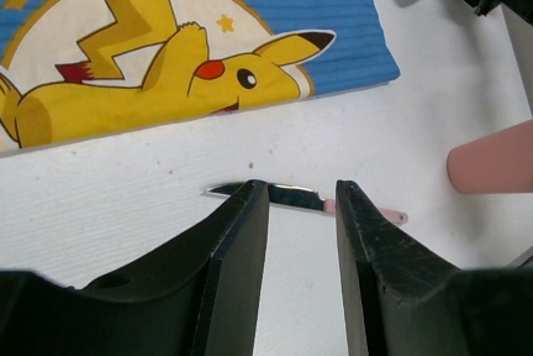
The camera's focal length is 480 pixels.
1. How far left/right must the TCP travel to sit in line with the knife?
left 2.1 centimetres
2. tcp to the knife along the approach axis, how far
~13.7 centimetres
